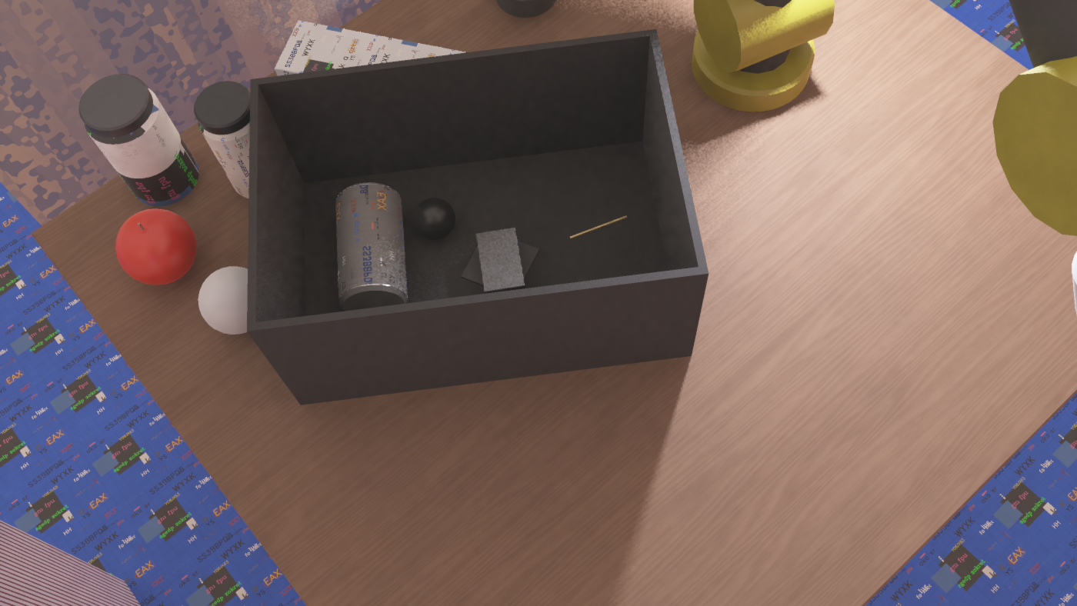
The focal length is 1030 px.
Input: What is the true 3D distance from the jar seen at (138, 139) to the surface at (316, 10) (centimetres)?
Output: Around 62.4 cm.
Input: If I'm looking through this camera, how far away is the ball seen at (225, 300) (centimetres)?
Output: Around 97.4 cm.
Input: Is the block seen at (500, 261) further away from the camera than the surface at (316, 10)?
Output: No.
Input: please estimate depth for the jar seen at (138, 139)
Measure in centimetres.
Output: Around 99.7 cm.
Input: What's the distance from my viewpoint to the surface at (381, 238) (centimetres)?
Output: Around 99.4 cm.
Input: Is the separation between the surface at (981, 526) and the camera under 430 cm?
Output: Yes.
